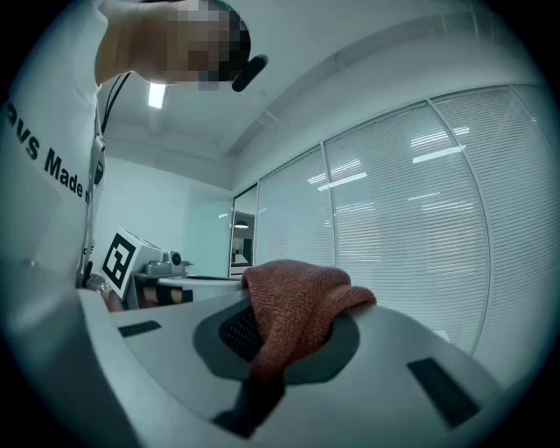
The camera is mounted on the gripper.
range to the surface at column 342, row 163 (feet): 3
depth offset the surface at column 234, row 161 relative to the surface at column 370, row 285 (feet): 6
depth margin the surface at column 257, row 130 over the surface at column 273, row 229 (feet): 2
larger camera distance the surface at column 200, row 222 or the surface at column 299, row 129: surface at column 200, row 222
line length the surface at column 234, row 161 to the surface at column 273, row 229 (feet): 7
